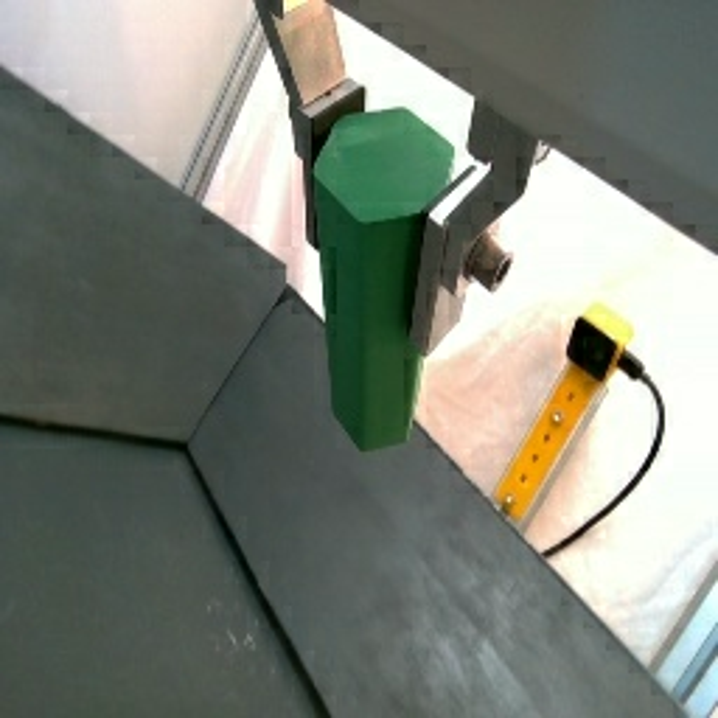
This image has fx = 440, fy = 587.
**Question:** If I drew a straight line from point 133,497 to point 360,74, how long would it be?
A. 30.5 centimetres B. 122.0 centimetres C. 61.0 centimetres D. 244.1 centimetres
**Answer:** C. 61.0 centimetres

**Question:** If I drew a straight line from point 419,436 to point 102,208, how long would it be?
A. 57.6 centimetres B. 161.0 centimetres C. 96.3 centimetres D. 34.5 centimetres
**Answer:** D. 34.5 centimetres

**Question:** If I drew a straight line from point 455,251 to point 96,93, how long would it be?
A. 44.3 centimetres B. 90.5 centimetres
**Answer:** B. 90.5 centimetres

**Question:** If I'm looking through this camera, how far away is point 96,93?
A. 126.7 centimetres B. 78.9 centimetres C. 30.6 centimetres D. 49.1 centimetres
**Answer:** B. 78.9 centimetres

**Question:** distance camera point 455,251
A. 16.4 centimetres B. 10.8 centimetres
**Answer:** B. 10.8 centimetres

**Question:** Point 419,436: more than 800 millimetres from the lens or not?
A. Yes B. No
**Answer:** B. No

